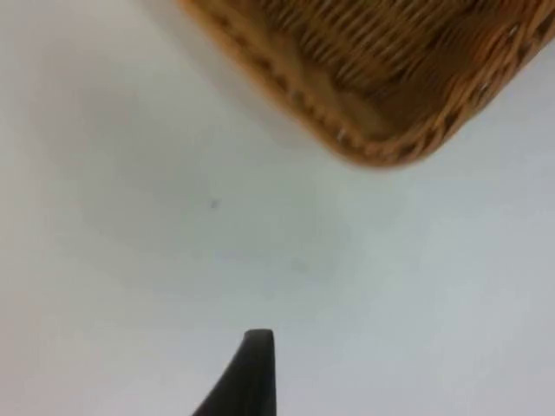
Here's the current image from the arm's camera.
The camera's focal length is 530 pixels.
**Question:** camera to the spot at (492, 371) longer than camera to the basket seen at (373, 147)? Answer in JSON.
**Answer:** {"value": true}

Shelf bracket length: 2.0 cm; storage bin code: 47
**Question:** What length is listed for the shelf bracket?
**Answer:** 2.0 cm

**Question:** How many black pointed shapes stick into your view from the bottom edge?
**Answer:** Just one

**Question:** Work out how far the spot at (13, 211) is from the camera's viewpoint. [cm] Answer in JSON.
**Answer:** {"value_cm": 28.5}

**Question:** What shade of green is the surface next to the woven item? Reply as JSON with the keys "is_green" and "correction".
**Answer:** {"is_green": false, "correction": "The surface isn't green; it is a pale whitish colour."}

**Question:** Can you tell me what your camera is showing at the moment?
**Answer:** I see part of a wicker basket at the top right on a plain surface, with something dark poking in at the bottom edge.

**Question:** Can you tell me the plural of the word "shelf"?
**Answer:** The plural of "shelf" is "shelves".

